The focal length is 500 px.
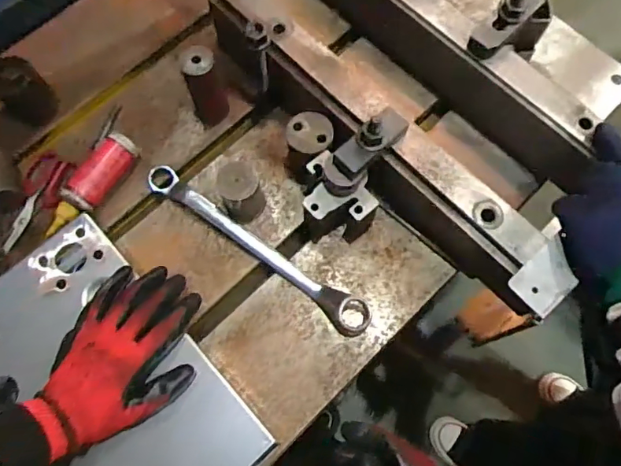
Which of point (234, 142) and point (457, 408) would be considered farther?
point (457, 408)

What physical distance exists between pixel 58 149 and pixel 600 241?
0.577m

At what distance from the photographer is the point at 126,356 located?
17.26 inches

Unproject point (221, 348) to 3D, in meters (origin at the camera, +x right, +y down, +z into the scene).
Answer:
(-0.093, 0.121, 0.521)

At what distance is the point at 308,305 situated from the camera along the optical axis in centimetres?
53.2

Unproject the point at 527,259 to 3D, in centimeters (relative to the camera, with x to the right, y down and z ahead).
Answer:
(20.4, 2.5, 46.6)

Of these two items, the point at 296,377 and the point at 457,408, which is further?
the point at 457,408

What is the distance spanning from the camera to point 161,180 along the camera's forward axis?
1.858ft

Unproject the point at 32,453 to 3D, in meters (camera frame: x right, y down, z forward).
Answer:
(-0.215, 0.170, 0.383)

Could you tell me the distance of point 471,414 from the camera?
3.818 feet

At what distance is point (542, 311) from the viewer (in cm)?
44.9

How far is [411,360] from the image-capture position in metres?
1.245

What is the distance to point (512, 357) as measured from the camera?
1323 millimetres

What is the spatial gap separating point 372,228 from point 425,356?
0.783 meters

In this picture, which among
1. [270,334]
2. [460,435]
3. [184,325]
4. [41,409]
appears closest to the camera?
[41,409]

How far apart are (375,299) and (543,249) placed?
174mm

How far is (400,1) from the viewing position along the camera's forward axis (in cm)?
56.1

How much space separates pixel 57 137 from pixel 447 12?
0.472 meters

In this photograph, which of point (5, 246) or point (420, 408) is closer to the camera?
point (5, 246)

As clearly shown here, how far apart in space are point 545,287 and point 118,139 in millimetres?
460

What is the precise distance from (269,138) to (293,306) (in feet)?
0.669

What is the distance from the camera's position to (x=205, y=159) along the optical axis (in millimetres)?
585

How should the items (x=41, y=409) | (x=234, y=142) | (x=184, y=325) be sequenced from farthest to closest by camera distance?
(x=234, y=142) > (x=184, y=325) > (x=41, y=409)
